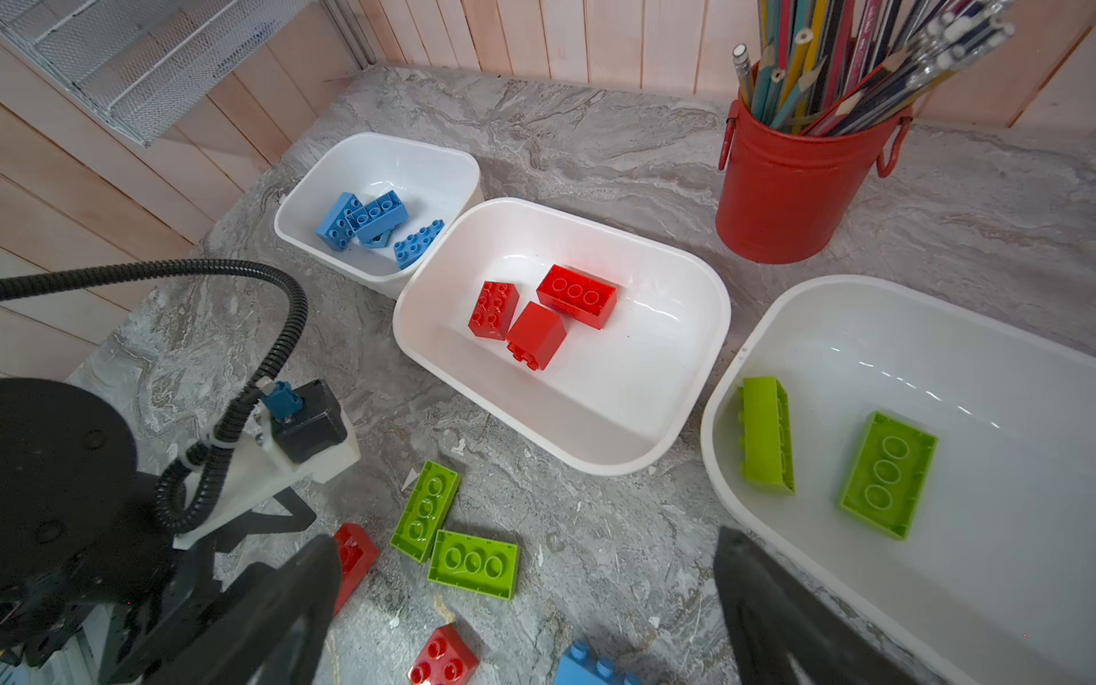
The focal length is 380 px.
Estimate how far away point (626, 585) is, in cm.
25.5
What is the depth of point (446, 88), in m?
0.610
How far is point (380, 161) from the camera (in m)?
0.508
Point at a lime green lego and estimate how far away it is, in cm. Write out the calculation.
Pixel: (888, 474)
Opposite edges: (870, 525), (907, 424)
Apparent size = √((907 − 870)² + (525 − 424)²) = 108 px
True size ≈ 6.4 cm
Depth = focal length × true size / apparent size = 380 × 6.4 / 108 = 22.5 cm
